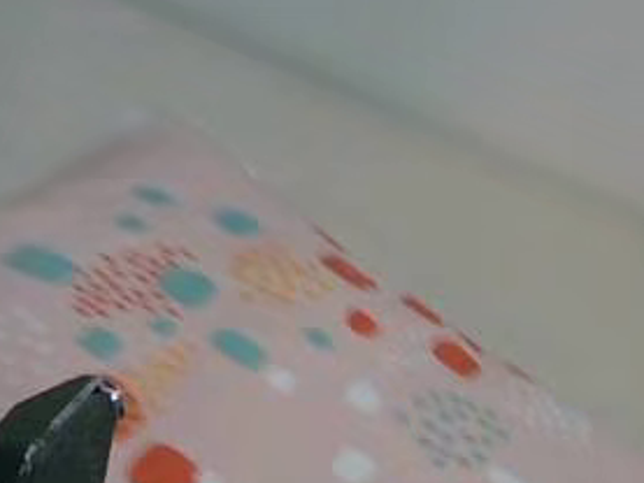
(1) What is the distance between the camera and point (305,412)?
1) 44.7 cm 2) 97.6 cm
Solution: 1
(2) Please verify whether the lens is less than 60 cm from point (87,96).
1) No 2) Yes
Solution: 1
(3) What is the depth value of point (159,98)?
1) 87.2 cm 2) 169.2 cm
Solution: 1
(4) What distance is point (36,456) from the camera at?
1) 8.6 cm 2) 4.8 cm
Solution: 1
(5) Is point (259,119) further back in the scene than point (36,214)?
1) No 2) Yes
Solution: 2
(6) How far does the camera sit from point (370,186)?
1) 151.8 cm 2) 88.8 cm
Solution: 2
